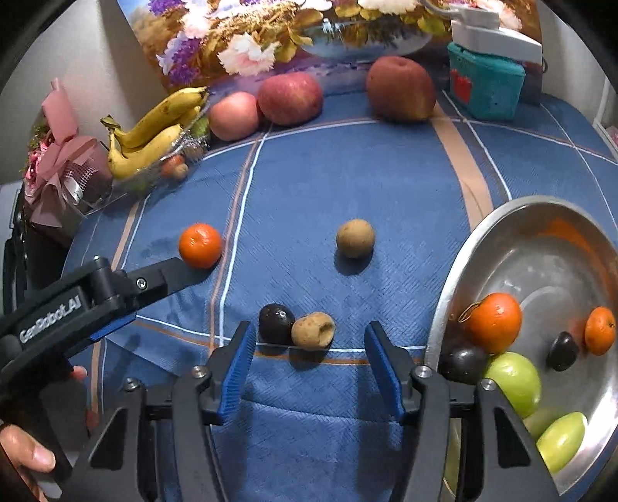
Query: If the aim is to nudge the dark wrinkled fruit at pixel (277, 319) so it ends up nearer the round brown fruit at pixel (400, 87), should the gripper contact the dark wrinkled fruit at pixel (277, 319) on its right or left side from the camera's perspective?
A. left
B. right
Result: A
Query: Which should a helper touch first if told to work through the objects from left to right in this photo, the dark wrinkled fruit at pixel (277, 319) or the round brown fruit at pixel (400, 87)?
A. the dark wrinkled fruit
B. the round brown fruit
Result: A
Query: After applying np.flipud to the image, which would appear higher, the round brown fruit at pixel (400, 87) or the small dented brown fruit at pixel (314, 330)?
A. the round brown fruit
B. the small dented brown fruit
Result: B
